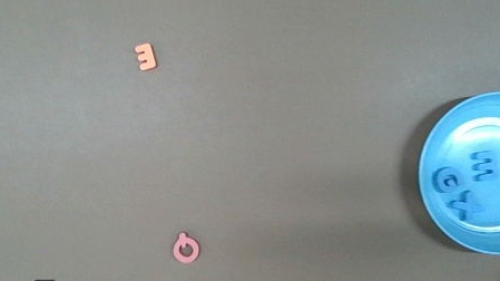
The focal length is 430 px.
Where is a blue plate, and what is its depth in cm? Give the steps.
Pixel: (491, 167)
Edge pixels: (491, 93), (491, 253)
Size in the image = 253 - 93 = 160 px
True size ≈ 20.9 cm
Depth = focal length * true size / size in the image = 430 * 20.9 / 160 = 56.2 cm
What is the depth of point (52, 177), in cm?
60.0
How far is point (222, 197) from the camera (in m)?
0.594
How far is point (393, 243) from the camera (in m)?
0.587
